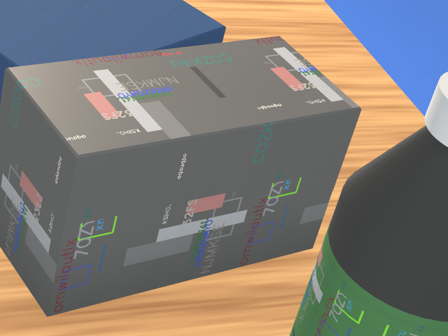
Find the distance between pixel [8, 220] and the box seen at [164, 166]. Tell me briefly.
=> Just about 75 mm.
Of the two, pixel [293, 245] and pixel [357, 276], which is closest to the camera? Answer in a sentence.
=> Pretty sure it's pixel [357, 276].
Distance of pixel [293, 245] relative to pixel [262, 278]? Answer in a sentence.
=> That's roughly 24 mm.
